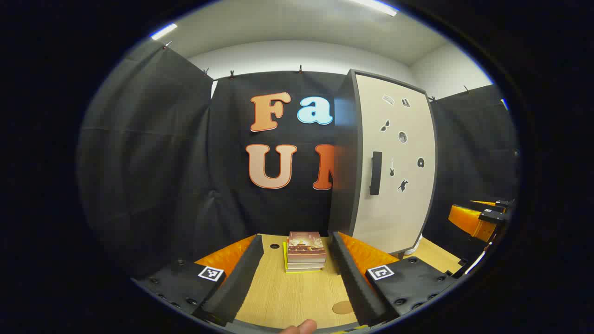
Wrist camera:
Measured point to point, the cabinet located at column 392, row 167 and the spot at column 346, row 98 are 35.6 centimetres apart.
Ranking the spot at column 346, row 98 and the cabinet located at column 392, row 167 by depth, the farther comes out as the spot at column 346, row 98.
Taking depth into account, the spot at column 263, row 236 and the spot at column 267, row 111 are 96.7 centimetres apart.
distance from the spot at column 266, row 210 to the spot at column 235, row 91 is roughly 101.8 centimetres
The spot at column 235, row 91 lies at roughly 90.2 centimetres from the camera.
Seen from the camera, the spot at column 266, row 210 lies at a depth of 93.6 centimetres.
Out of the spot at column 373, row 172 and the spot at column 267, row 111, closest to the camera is the spot at column 373, row 172.
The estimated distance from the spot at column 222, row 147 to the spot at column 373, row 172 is 89.1 centimetres.
